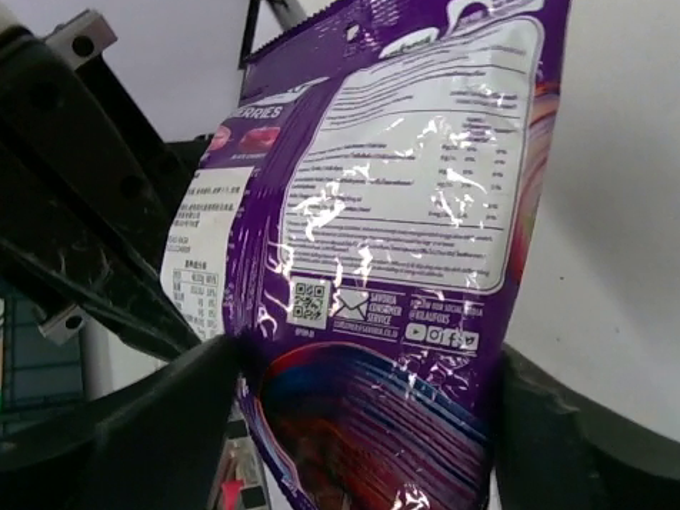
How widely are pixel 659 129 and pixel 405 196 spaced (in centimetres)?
17.3

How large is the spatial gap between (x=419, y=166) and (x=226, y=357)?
63 mm

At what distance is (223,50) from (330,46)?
64.4 cm

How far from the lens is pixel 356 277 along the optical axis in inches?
4.81

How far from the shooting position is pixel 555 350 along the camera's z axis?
28.8 cm

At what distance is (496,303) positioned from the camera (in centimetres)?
10.8

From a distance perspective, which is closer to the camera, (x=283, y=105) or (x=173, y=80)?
(x=283, y=105)

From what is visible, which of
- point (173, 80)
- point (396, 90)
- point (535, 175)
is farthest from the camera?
point (173, 80)

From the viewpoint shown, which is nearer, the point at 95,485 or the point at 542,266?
the point at 95,485

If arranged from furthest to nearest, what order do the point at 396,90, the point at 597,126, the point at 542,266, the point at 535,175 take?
the point at 542,266 > the point at 597,126 > the point at 396,90 > the point at 535,175

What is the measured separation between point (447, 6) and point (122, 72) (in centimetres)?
69.0

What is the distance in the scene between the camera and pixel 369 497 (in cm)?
11.9

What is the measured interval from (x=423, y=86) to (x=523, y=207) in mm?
37

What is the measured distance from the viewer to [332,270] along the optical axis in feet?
0.414

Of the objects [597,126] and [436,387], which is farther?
[597,126]

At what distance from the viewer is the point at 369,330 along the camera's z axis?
119mm

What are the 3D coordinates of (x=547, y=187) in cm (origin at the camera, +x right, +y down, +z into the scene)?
(11.1, -3.6, 29.2)

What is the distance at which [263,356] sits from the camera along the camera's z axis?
0.138 m

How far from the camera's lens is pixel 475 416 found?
0.110m

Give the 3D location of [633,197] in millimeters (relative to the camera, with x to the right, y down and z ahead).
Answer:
(132, -26, 244)

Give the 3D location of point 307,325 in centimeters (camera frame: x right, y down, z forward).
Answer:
(-0.7, 1.6, 12.8)

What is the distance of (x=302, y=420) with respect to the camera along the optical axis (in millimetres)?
131
